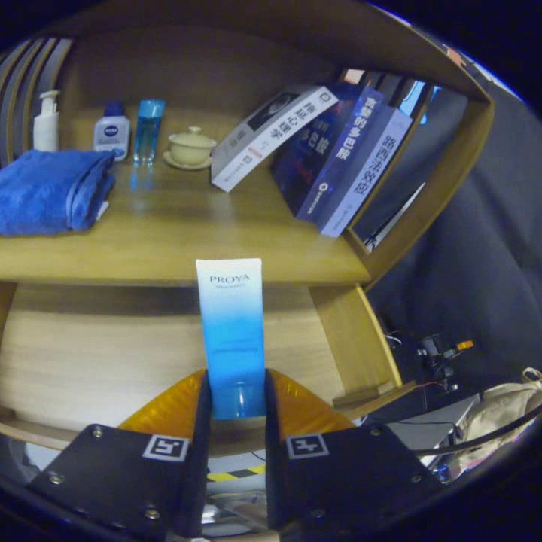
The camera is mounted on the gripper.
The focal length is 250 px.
- Measure the width of the tube at 232,335 from the image.
- 1.4in
- depth of the open drawer at 68,354
- 9.6in
- what is distance of the tube at 232,335 to the camera
- 5.5in
